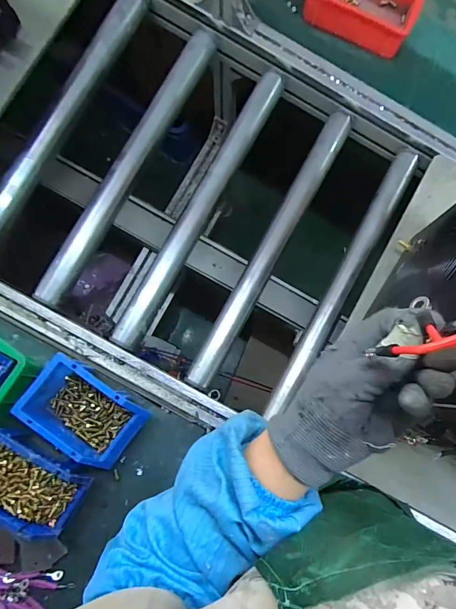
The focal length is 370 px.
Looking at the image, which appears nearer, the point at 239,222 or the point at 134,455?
the point at 134,455

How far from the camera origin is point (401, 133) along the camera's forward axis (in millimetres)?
742

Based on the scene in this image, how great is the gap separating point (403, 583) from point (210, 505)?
0.132 m

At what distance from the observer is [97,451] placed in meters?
0.543

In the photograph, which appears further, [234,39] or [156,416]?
[234,39]

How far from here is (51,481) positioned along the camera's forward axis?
50.5cm

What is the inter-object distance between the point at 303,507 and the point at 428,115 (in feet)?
2.602

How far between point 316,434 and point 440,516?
53.7 cm

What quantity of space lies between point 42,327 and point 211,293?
82.8cm

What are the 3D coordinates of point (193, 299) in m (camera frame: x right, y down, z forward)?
(-0.122, -0.002, 1.388)

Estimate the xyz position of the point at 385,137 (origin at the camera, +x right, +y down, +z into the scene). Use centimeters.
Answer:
(30.9, -31.3, 75.7)

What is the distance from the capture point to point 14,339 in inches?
24.29

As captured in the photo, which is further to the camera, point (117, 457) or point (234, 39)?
point (234, 39)

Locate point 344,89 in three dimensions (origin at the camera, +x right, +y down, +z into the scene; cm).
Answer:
(22.4, -39.0, 75.6)

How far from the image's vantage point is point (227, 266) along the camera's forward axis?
3.020ft

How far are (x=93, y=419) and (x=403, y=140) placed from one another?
0.753m

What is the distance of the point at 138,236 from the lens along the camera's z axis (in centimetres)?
96.3

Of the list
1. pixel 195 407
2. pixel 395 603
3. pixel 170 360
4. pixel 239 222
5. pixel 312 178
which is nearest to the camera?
pixel 395 603

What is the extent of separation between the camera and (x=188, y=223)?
0.713 metres

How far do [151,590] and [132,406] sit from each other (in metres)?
0.312

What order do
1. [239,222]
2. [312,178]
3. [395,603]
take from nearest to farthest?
[395,603]
[312,178]
[239,222]

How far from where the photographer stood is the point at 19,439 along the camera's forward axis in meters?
0.512

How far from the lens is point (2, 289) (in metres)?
0.670
